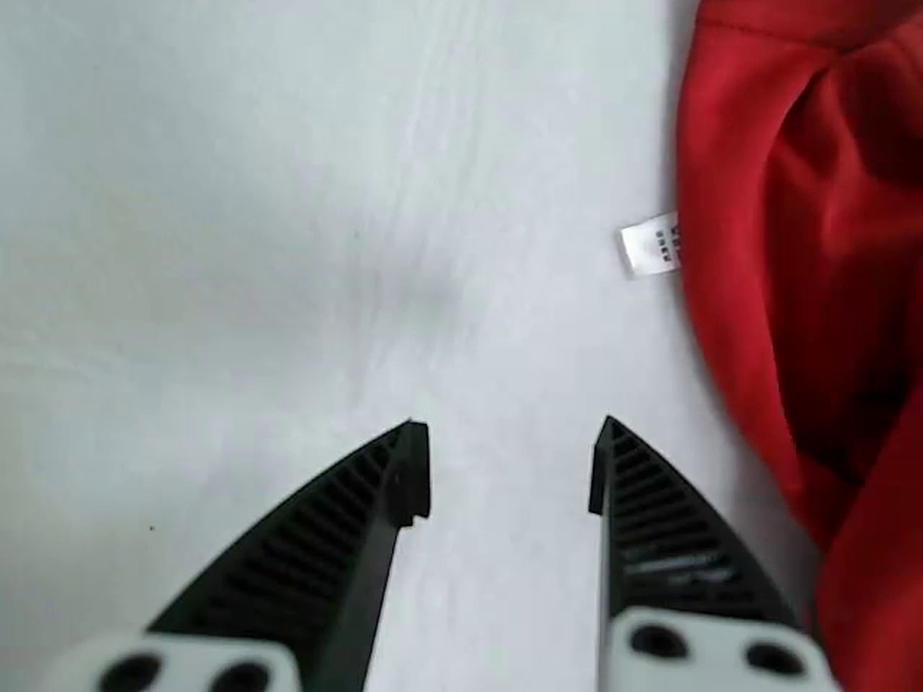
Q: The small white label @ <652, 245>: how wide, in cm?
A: around 1.6 cm
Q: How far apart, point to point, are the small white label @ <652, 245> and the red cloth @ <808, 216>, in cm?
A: around 4.2 cm
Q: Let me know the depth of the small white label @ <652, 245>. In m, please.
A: around 0.185 m
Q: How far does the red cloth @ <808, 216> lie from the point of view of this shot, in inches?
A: around 7.1 in
